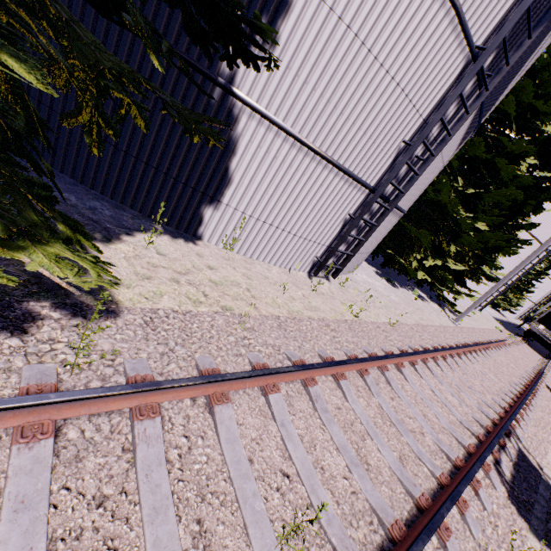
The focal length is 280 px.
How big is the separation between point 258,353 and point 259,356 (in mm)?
83

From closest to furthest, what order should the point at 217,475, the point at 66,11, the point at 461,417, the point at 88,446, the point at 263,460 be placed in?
the point at 88,446 < the point at 217,475 < the point at 263,460 < the point at 66,11 < the point at 461,417

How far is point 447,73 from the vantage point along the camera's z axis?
5570mm

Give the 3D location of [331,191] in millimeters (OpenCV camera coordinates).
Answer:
(1265, -1913, 6277)

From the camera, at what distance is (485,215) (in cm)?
1403

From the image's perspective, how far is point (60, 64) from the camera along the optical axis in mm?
2746

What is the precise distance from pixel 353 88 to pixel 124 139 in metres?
4.21

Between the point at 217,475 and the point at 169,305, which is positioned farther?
the point at 169,305

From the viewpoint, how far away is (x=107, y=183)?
5.21 m

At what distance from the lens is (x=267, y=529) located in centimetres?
234

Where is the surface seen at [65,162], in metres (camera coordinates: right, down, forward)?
(-3.83, -2.07, 5.04)

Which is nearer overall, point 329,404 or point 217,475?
point 217,475

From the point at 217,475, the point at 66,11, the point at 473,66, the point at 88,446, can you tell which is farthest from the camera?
the point at 473,66

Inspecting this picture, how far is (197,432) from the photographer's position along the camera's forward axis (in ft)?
8.80

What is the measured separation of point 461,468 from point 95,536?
5047 mm

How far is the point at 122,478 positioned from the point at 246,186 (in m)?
4.87

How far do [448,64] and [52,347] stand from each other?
309 inches

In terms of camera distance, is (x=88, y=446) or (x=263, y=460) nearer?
(x=88, y=446)

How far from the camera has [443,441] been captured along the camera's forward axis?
4.84 meters

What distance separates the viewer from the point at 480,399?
7.34 metres

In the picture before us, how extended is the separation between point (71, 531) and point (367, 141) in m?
6.83

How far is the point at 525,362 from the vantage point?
1486 centimetres

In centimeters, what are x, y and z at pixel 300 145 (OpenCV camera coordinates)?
(48, -254, 536)
